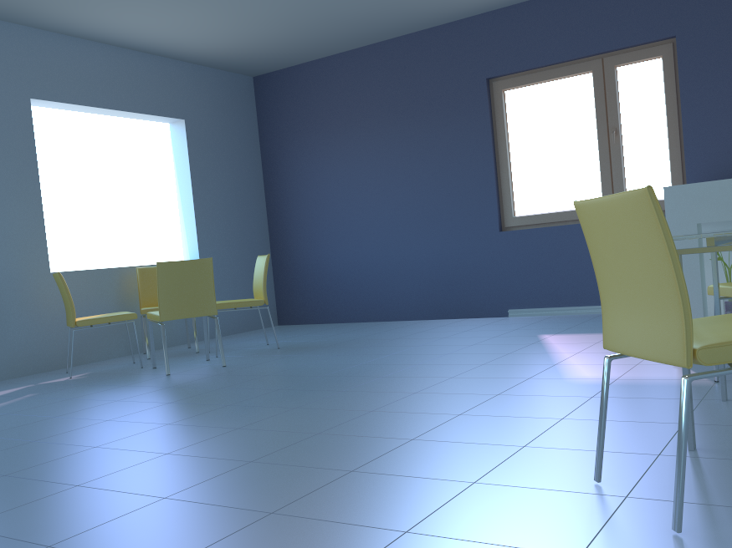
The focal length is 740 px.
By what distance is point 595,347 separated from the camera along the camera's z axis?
13.3ft

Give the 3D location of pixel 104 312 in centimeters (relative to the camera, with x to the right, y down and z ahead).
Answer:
(-204, 30, 582)

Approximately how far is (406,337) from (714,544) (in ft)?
13.0

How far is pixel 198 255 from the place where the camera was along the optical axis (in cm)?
669

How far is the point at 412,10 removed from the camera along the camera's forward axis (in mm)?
5859

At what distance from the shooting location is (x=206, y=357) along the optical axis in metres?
5.12

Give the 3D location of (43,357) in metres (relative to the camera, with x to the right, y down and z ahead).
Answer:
(-2.32, 0.61, 5.37)

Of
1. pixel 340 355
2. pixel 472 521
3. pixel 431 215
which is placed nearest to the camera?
pixel 472 521

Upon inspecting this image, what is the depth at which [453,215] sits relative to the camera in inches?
250

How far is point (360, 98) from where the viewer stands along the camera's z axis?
6.79 meters

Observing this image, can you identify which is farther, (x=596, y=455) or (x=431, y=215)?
(x=431, y=215)

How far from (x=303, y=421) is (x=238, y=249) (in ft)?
14.6

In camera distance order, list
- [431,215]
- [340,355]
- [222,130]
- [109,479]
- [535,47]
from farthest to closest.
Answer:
[222,130]
[431,215]
[535,47]
[340,355]
[109,479]

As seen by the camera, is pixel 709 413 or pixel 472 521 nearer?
pixel 472 521

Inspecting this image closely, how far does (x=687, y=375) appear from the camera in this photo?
147cm

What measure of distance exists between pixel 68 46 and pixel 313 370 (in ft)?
11.1

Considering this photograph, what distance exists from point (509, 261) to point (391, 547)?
4.75 m

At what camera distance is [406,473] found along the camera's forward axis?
2.06 meters

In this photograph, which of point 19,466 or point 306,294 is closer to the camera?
point 19,466

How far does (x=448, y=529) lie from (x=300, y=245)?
5.79 metres

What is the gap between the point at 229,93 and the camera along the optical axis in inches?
282

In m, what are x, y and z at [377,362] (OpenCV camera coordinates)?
(0.07, 0.51, 4.24)

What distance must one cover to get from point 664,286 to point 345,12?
4791mm
